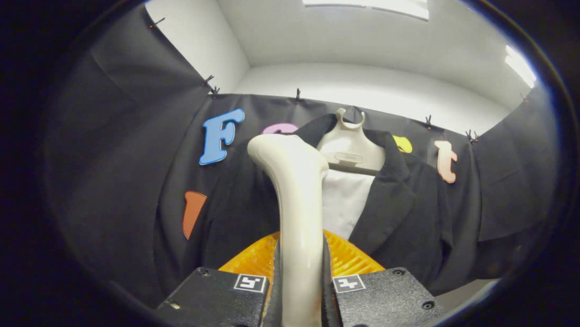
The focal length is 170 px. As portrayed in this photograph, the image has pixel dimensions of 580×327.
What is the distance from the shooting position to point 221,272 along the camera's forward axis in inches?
2.48

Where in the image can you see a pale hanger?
(350, 151)

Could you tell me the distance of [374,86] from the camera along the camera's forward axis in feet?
3.958

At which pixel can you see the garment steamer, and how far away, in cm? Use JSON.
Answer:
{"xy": [296, 218], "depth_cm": 11.3}

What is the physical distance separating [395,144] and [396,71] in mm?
1718

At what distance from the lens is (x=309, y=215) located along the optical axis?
115mm

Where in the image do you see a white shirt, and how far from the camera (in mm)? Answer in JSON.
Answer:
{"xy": [346, 202], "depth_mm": 207}

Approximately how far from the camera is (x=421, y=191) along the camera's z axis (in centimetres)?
20.6

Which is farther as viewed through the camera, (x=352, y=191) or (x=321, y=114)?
(x=321, y=114)

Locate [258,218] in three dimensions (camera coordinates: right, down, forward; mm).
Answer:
(-41, 79, 201)

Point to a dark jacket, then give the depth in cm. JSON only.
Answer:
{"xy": [412, 218], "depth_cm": 18.0}

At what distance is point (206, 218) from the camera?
217 mm

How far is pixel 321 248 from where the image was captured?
0.330ft

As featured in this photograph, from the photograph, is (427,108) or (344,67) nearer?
(427,108)

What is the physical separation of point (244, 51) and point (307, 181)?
87.04 inches

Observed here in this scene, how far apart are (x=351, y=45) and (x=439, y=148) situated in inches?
55.84

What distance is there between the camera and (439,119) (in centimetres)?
84.0

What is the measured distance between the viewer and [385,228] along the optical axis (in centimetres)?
16.7

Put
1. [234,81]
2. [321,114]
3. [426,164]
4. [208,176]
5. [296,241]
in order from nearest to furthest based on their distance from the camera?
[296,241]
[426,164]
[208,176]
[321,114]
[234,81]

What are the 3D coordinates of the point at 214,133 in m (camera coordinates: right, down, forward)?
(-0.409, -0.184, 0.845)

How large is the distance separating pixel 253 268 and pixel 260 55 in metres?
2.221
